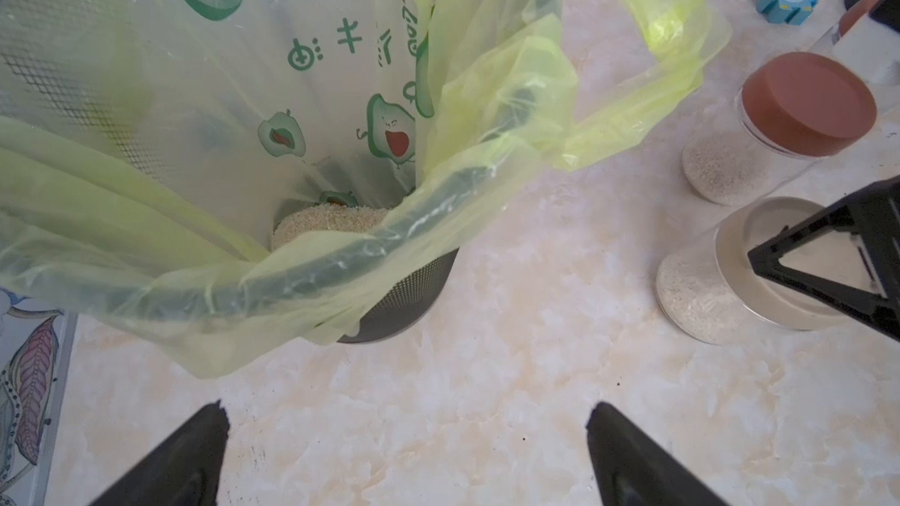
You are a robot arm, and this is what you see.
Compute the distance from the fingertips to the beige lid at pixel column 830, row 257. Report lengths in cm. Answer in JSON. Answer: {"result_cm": 22.4}
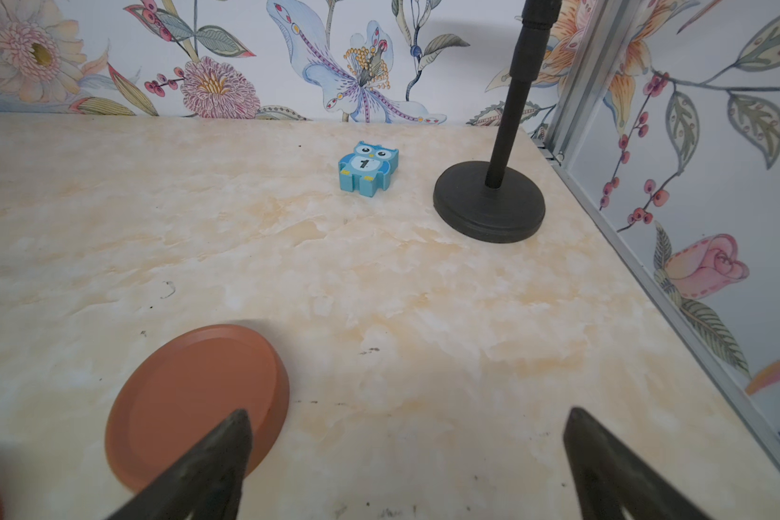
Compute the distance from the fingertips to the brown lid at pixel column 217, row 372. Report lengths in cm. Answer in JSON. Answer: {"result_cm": 13.5}
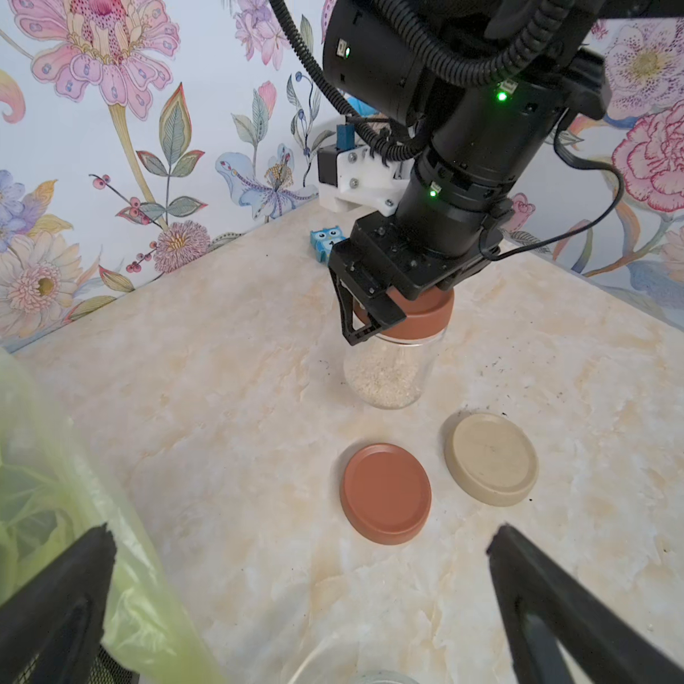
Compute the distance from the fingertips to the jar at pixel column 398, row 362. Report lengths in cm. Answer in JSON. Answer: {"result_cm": 25.0}
